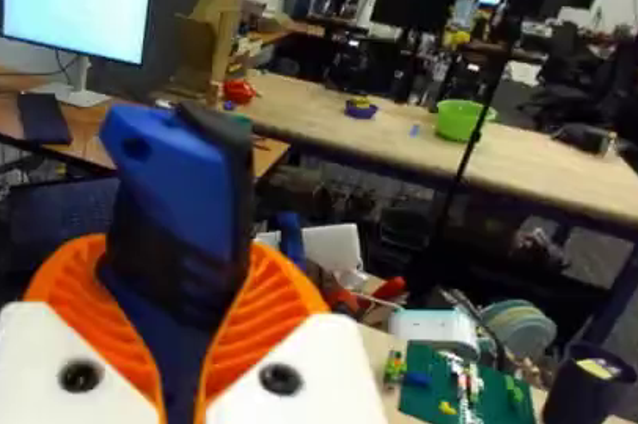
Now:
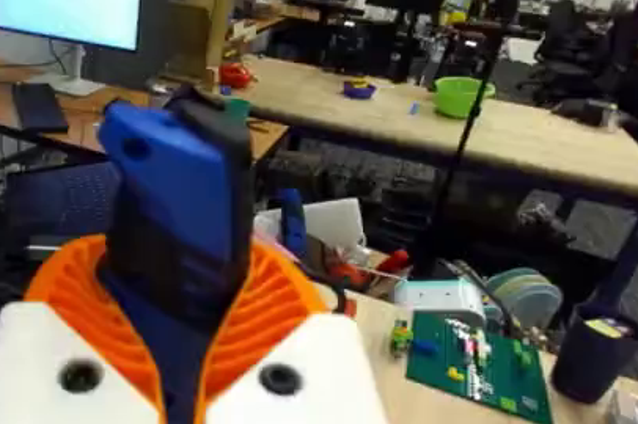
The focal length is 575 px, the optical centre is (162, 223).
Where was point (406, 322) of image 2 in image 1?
[400, 353]
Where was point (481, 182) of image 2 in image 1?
[480, 206]
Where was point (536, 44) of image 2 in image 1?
[538, 67]
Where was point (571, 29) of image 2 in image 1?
[573, 52]
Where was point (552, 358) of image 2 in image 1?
[543, 395]
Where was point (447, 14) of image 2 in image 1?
[451, 34]
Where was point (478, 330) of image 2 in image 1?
[471, 364]
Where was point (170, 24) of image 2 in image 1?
[175, 38]
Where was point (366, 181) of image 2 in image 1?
[365, 200]
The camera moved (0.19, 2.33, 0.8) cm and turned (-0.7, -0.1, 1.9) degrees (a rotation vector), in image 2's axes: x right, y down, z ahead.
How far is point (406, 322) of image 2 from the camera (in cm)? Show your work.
Match in image 1: (400, 353)
Lens distortion: small
With the camera's turn undone = (400, 353) rotated by (0.7, 0.1, -1.9) degrees = (405, 338)
Disparity in y = 338 - 322 = 16 px
Pixels from centre = 338 - 223 = 115 px
Depth = (focal length * move down - pixels from centre * move ahead) / disparity = (575 * 2.33 - 115 * 0.8) / 16 = (1339.75 - 92) / 16 = 1247.75 / 16 = 78.0 cm
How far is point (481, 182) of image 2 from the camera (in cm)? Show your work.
Match in image 1: (480, 206)
Lens distortion: small
With the camera's turn undone = (480, 206) rotated by (0.7, 0.1, -1.9) degrees = (481, 188)
Disparity in y = 188 - 182 = 6 px, too small to triangulate
Depth ~ 238.7 cm
